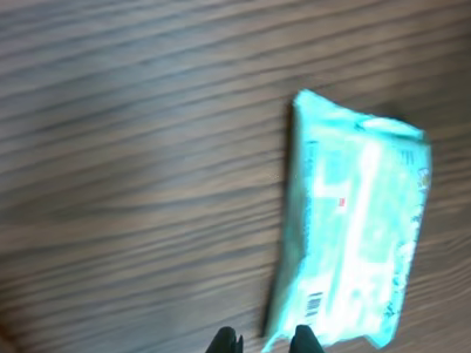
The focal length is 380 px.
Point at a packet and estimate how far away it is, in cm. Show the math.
Pixel: (360, 170)
Edge pixels: (337, 341), (365, 114)
Size in pixels = sqrt((365 - 337)**2 + (341 - 114)**2) = 229 px
Physical size ~ 11.9 cm
Distance = focal length * physical size / size in pixels = 380 * 11.9 / 229 = 19.7 cm
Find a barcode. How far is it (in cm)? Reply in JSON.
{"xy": [315, 298], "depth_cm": 19.2}
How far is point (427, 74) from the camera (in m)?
0.22
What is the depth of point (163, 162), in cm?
17.6
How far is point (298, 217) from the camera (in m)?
0.19
